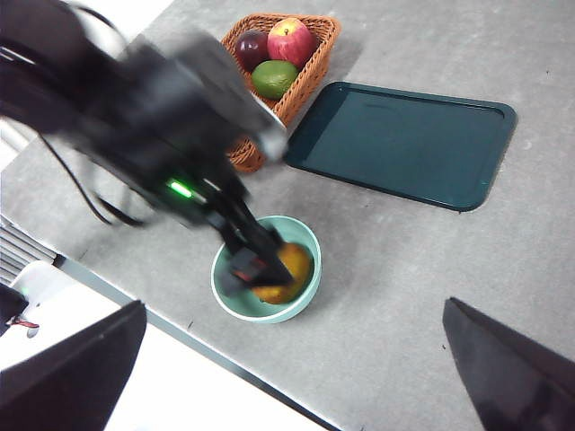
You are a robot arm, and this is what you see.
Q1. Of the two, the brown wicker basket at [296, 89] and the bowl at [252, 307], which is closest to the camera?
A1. the bowl

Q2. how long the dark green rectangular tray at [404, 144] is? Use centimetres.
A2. ~27.0 cm

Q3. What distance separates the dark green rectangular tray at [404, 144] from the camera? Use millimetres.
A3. ~516 mm

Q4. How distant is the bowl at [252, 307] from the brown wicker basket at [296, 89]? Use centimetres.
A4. ~29.8 cm

